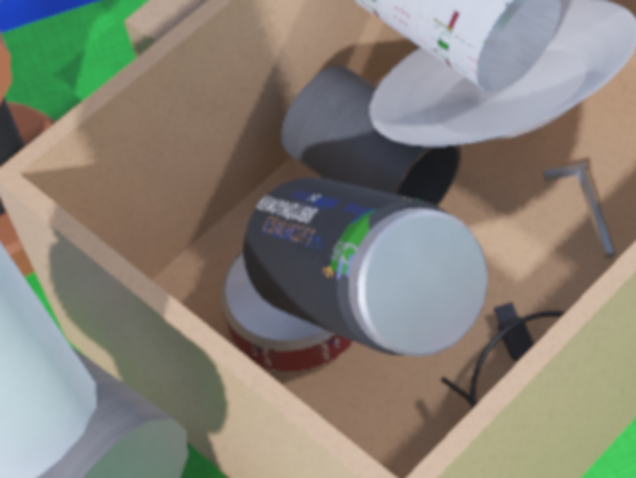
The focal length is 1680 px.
The spot at pixel (199, 193) is at a depth of 104.8 centimetres.
Looking at the mug seen at (358, 147) and the jar seen at (366, 266), the camera sits closer to the jar.
The spot at pixel (530, 340) appears at a camera distance of 99.6 centimetres.
For the spot at pixel (402, 284) versus the spot at pixel (492, 282), the deeper object is the spot at pixel (492, 282).
Measured from the camera, the spot at pixel (332, 101) is 101.8 centimetres away.
The spot at pixel (352, 137) appears at a camera distance of 100.5 centimetres.
The photo places the spot at pixel (464, 173) at a depth of 108.0 centimetres.
The actual distance between the mug seen at (358, 147) and the spot at pixel (199, 193) is close to 11.1 centimetres.
